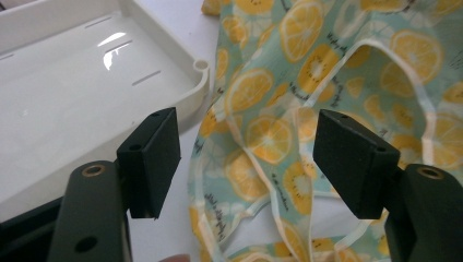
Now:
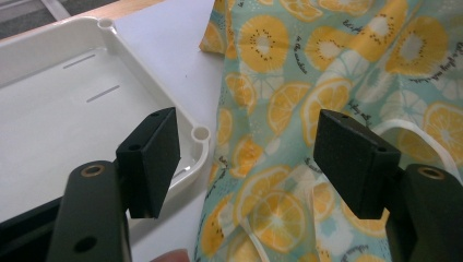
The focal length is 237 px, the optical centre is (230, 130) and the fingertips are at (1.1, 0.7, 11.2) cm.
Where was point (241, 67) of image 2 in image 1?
[234, 10]
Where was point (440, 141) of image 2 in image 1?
[408, 62]
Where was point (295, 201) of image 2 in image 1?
[283, 123]
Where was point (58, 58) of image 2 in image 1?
[80, 19]
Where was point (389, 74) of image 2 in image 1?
[364, 12]
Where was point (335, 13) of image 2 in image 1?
out of view
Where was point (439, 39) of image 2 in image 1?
out of view
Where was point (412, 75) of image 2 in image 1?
[384, 11]
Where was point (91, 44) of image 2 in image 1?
[107, 8]
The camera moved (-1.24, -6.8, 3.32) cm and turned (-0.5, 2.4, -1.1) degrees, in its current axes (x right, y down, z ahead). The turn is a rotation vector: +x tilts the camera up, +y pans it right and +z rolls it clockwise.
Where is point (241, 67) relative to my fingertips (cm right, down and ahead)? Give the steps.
In image 1: (234, 10)
Lens distortion: small
With the camera's turn undone = (234, 10) rotated by (0.5, -2.4, 1.1) degrees = (226, 7)
Shift in y = 7 - 67 = -60 px
Pixels from centre = 7 - 130 = -123 px
Depth = (focal length × move down - pixels from centre × move ahead) / shift = (237 × (-6.8) - (-123) × 3.32) / (-60) = (-1611.6 - (-408.36)) / (-60) = -1203.24 / (-60) = 20.1 cm
Right of the camera = (x - centre x) × depth / focal length = (241 - 230) × 20.1 / 237 = 0.9 cm
Down from the camera = (y - centre y) × depth / focal length = (67 - 130) × 20.1 / 237 = -5.3 cm
Offset = (right, down, depth) - fingertips = (0.9, -5.3, 20.1) - (1.1, 0.7, 11.2) = (-0.2, -6.0, 8.9) cm
Is that point where the fingertips would close? no
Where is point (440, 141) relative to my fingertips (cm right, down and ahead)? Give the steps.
In image 1: (408, 62)
Lens distortion: small
With the camera's turn undone = (408, 62) rotated by (0.5, -2.4, 1.1) degrees = (395, 65)
Shift in y = 65 - 141 = -76 px
Pixels from centre = 65 - 130 = -65 px
Depth = (focal length × move down - pixels from centre × move ahead) / shift = (237 × (-6.8) - (-65) × 3.32) / (-76) = (-1611.6 - (-215.8)) / (-76) = -1395.8 / (-76) = 18.4 cm
Right of the camera ≈ 16.5 cm
Down from the camera ≈ 0.9 cm
Offset = (right, down, depth) - fingertips = (16.5, 0.9, 18.4) - (1.1, 0.7, 11.2) = (15.4, 0.2, 7.2) cm
Is that point where the fingertips would close? no
